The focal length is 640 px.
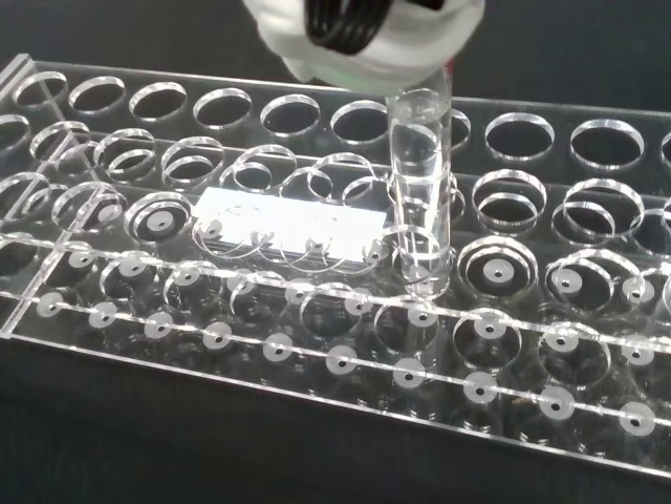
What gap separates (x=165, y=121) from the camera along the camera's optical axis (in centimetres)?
21.4

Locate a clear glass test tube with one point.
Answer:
(418, 188)

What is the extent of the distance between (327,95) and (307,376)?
0.096 m

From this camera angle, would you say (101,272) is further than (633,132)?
Yes

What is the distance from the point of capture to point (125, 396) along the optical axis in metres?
0.227

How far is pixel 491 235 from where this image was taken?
7.26 inches

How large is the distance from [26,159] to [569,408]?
0.632 ft

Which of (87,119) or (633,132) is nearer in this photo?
(633,132)

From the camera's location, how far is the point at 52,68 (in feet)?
0.774

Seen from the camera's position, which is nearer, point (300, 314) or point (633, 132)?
point (633, 132)

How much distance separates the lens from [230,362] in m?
0.230

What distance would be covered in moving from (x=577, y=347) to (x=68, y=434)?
0.172 metres

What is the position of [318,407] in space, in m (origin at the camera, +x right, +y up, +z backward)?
(-0.007, -0.052, -0.217)

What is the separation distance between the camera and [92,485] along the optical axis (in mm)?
208

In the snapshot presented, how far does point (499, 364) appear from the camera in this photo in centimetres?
19.6

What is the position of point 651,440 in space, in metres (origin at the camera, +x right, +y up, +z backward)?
(0.096, -0.058, -0.198)

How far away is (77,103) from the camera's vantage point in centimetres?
22.5

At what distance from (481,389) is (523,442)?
0.021 metres
